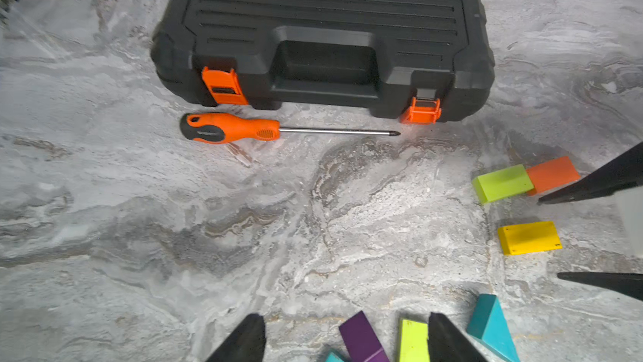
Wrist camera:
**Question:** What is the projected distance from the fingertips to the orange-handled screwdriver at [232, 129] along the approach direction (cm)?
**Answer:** I'd say 22.5 cm.

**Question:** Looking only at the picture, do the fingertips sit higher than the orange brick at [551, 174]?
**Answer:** No.

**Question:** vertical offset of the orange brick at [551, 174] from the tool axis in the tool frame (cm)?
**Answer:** The gripper should go 3.7 cm down.

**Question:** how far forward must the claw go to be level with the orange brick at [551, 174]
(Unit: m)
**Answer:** Estimated 0.211 m.

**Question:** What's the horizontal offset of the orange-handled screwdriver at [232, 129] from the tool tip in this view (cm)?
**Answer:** Maybe 13.1 cm left.

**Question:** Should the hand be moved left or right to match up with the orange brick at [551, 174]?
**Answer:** Right!

